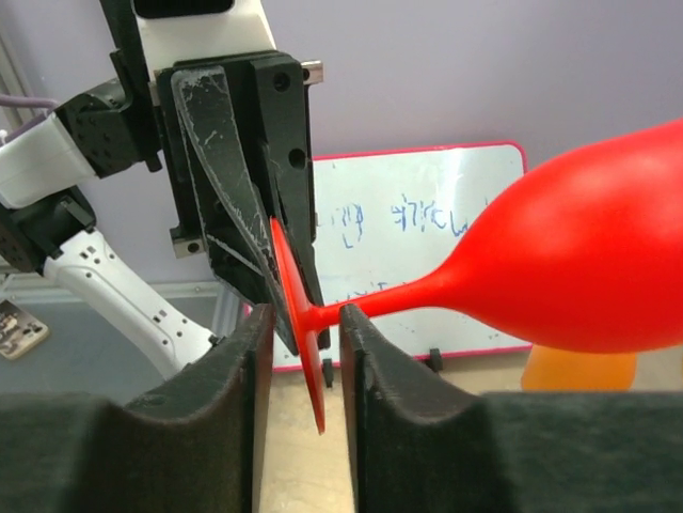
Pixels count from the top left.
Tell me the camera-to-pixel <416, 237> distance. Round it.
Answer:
0.67 metres
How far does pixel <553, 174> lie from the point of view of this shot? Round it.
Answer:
0.16 metres
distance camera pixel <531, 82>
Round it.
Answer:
0.65 metres
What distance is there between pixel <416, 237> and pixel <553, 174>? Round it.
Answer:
0.51 metres
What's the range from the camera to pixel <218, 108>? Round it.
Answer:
0.19 metres
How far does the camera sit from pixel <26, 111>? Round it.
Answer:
0.61 metres
